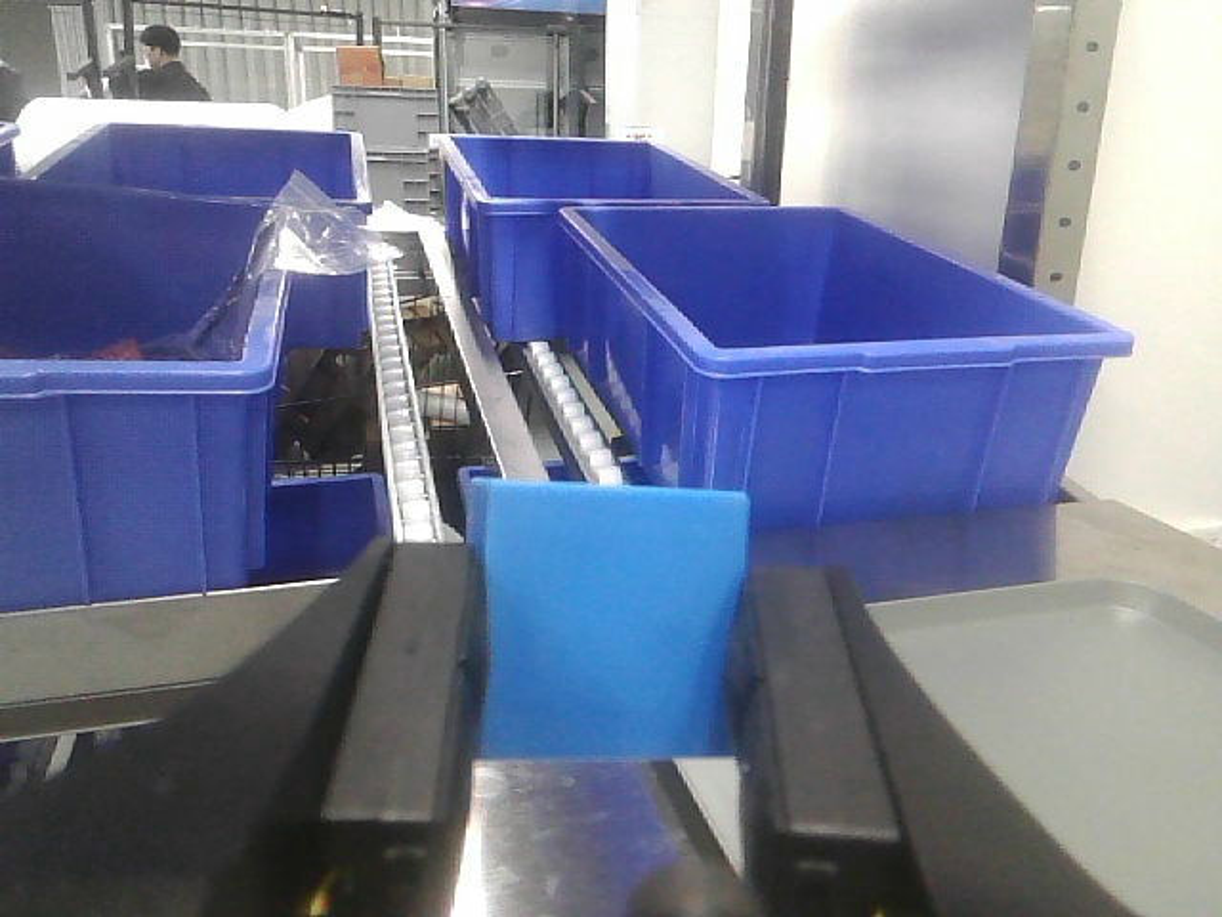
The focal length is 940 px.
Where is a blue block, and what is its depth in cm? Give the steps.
Location: (602, 593)
Edge pixels: (607, 486), (607, 759)
Apparent size = 759 - 486 = 273 px
Actual size ~ 3.5 cm
Depth = focal length * actual size / apparent size = 940 * 3.5 / 273 = 12.1 cm
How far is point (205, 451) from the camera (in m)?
0.549
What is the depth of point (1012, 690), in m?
0.494
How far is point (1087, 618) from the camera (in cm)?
56.5
